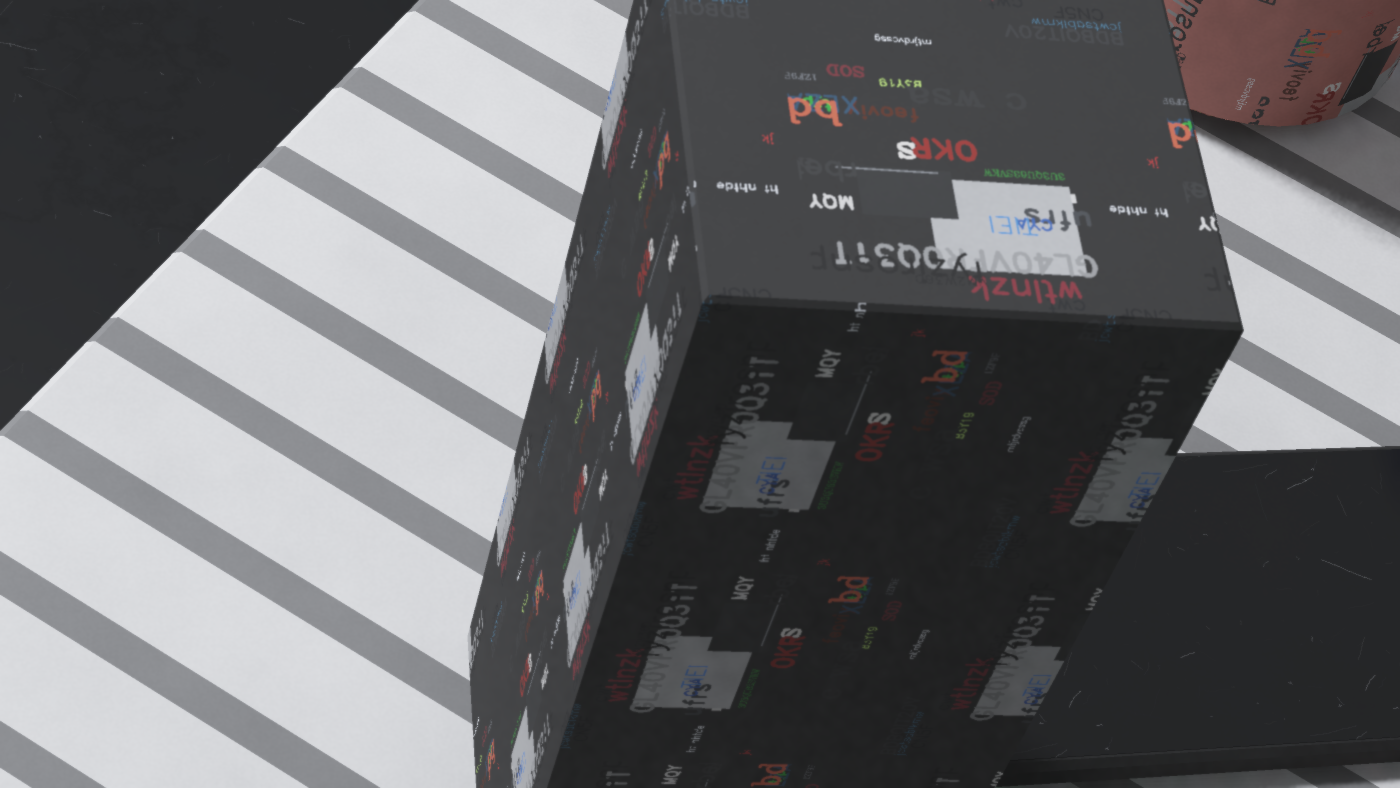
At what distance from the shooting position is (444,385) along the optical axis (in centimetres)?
64.0

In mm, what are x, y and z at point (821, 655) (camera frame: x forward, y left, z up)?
(484, -19, -40)

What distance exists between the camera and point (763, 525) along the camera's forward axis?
0.45 meters

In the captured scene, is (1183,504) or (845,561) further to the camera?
(1183,504)

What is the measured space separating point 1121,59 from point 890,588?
8.5 centimetres

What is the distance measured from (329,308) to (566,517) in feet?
0.52

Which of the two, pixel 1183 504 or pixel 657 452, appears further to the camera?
pixel 1183 504

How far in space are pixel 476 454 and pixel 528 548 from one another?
0.10 metres

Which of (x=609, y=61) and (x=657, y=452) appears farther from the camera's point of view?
(x=609, y=61)

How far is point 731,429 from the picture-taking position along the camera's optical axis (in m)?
0.43

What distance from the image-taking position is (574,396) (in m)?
0.50

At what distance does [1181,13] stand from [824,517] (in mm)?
286

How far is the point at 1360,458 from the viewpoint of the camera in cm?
66.6

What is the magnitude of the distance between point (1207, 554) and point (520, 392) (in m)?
0.14

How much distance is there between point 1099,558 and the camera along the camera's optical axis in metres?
0.47

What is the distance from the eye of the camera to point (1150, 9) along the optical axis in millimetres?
459

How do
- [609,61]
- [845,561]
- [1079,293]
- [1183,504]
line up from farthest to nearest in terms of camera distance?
[609,61]
[1183,504]
[845,561]
[1079,293]

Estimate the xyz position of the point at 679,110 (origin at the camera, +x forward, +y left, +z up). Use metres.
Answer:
(0.430, 0.003, 0.039)

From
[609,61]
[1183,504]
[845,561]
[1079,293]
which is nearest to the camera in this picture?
[1079,293]

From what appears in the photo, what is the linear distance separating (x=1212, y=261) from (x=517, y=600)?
16.3 cm

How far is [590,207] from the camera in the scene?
0.49 m

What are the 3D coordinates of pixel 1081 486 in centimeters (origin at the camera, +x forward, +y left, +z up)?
(45.3, -5.5, -1.3)

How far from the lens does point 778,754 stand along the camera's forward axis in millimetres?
508
